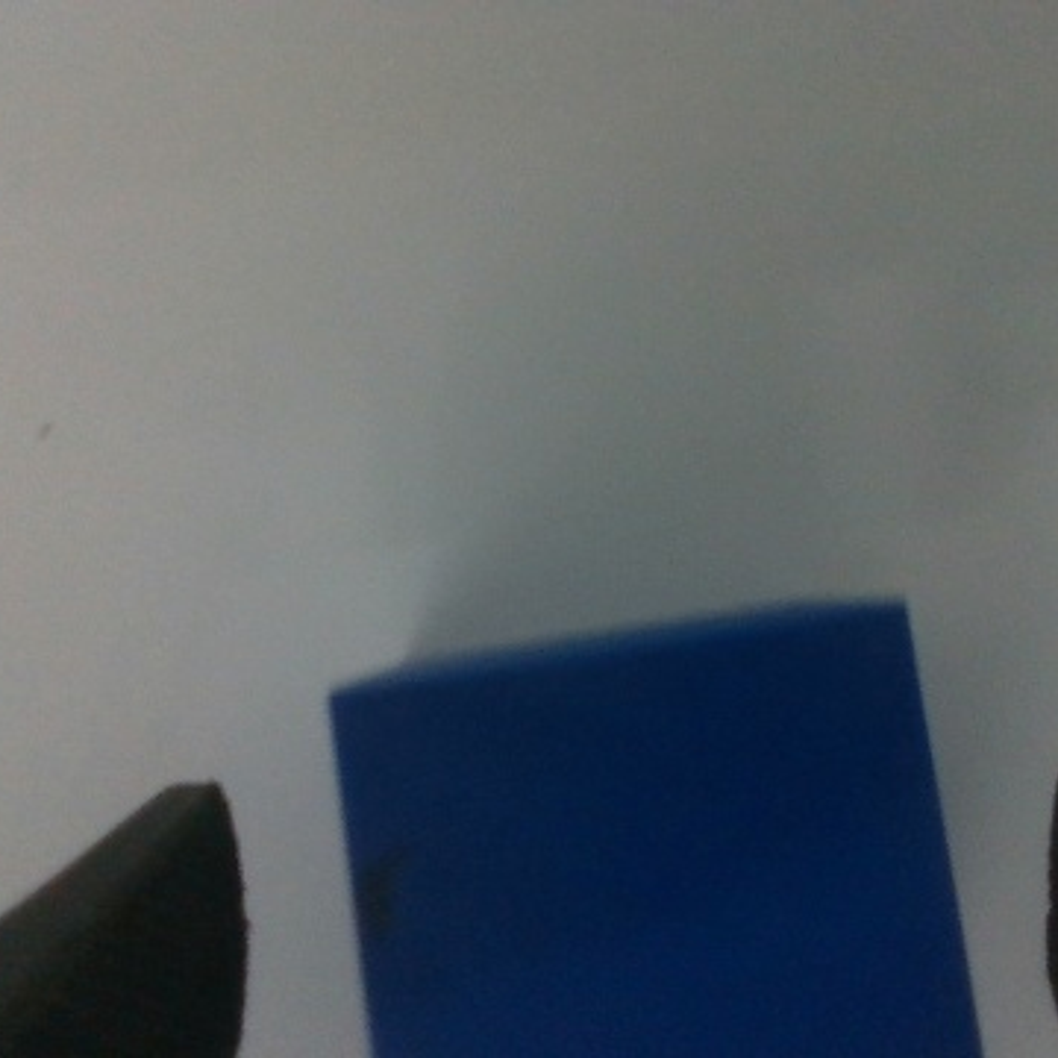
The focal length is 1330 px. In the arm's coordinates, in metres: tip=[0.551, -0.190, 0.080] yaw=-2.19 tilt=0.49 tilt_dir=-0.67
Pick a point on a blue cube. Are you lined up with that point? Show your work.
Blue cube: at (659, 830)
Going straight down, the gripper lands at: (669, 851)
Offset right in the picture ≈ -0.001 m
Offset up in the picture ≈ 0.002 m
Picture right, in the arm's axes = (cos(yaw), sin(yaw)) = (cos(-2.19), sin(-2.19)) = (-0.580, -0.814)
Picture up, in the arm's axes = (-sin(yaw), cos(yaw)) = (0.814, -0.580)
Move = offset right × picture right + offset up × picture up = -0.001 × (-0.580, -0.814) + 0.002 × (0.814, -0.580) = (0.002, 0.000) m
New position = tip + move = (0.551, -0.190) + (0.002, 0.000) = (0.553, -0.190) m
Length of the move = √(0.002² + 0.000²) = 0.002 m
Lined up (within 0.02 m)? 0.002 < 0.02, so yes
